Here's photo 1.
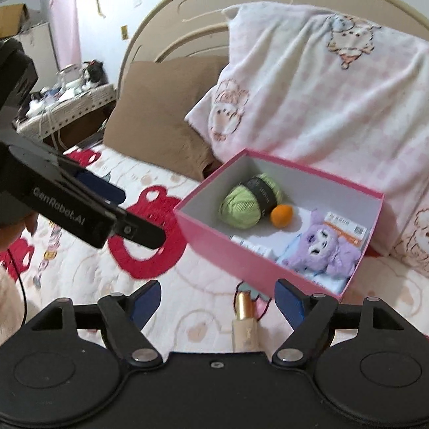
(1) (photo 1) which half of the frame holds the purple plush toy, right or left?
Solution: right
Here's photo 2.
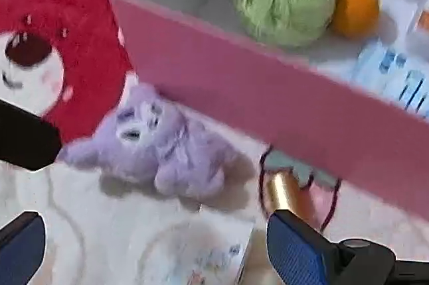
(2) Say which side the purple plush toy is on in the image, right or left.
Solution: left
